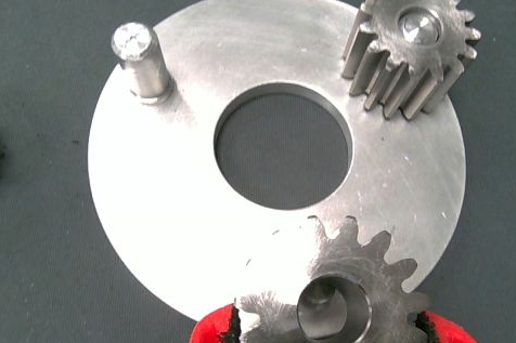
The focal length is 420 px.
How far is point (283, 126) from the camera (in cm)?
15.9
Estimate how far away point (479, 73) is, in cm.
17.3
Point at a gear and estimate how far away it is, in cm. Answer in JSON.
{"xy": [410, 49], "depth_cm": 13.1}
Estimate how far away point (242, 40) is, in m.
0.158
